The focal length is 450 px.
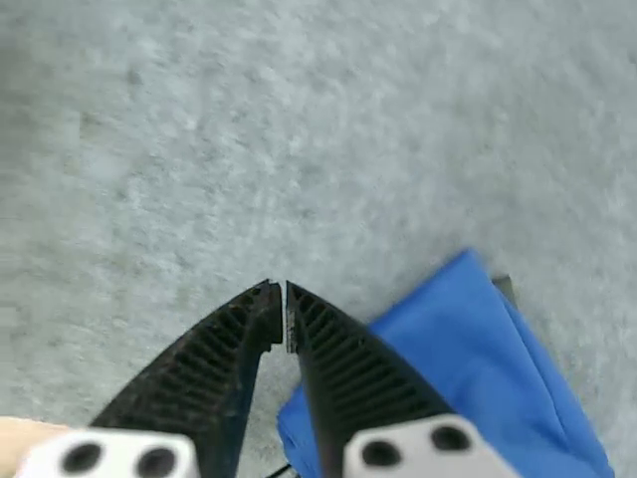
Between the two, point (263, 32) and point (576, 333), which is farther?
point (576, 333)

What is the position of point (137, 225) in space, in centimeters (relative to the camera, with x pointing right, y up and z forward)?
(-10.0, 0.4, 25.9)

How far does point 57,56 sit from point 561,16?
0.279 meters

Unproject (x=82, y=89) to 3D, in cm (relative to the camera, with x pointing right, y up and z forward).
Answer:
(-12.2, 7.6, 24.0)

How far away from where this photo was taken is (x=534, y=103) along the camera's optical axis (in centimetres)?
26.9

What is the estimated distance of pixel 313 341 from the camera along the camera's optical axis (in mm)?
109

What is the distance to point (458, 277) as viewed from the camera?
0.895 ft

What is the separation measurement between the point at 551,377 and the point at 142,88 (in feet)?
0.944

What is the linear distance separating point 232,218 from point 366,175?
0.083m

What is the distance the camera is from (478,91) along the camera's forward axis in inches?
10.36

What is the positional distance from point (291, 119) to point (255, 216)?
60 millimetres

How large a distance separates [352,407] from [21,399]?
270 mm

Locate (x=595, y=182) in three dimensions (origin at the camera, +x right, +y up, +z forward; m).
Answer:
(0.177, 0.031, 0.285)

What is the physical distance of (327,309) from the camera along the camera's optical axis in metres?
0.119

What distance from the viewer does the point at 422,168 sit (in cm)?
26.9

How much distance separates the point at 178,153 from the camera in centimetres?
25.2

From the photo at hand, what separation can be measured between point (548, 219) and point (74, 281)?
0.949ft

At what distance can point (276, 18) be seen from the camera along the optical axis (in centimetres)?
24.2

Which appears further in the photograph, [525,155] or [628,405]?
[628,405]

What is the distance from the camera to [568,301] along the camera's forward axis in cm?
30.0

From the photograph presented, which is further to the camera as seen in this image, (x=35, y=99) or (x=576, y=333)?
(x=576, y=333)
